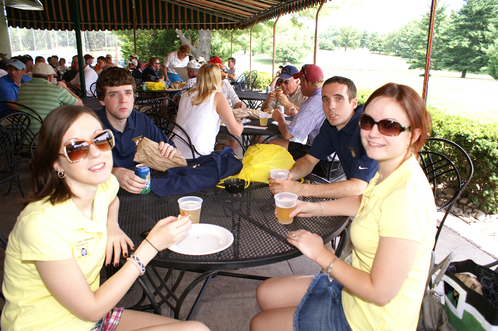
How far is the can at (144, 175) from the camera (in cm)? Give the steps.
Endpoints: (142, 164), (143, 193)
Actual size ≈ 13.2 cm
Size in the image = sqrt((143 - 142)^2 + (193 - 164)^2) = 29 px
Focal length ≈ 370 px
Depth = focal length * actual size / size in the image = 370 * 13.2 / 29 = 168.4 cm
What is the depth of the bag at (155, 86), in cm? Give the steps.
Endpoints: (146, 86), (164, 86)
Actual size ≈ 31.1 cm
Size in the image = 164 - 146 = 18 px
Depth = focal length * actual size / size in the image = 370 * 31.1 / 18 = 639.3 cm
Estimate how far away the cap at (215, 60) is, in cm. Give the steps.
Endpoints: (207, 61), (222, 61)
Actual size ≈ 26.5 cm
Size in the image = 222 - 207 = 15 px
Depth = focal length * actual size / size in the image = 370 * 26.5 / 15 = 653.7 cm
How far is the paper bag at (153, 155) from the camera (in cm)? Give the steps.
Endpoints: (137, 146), (186, 165)
Actual size ≈ 26.4 cm
Size in the image = sqrt((186 - 137)^2 + (165 - 146)^2) = 53 px
Depth = focal length * actual size / size in the image = 370 * 26.4 / 53 = 184.3 cm
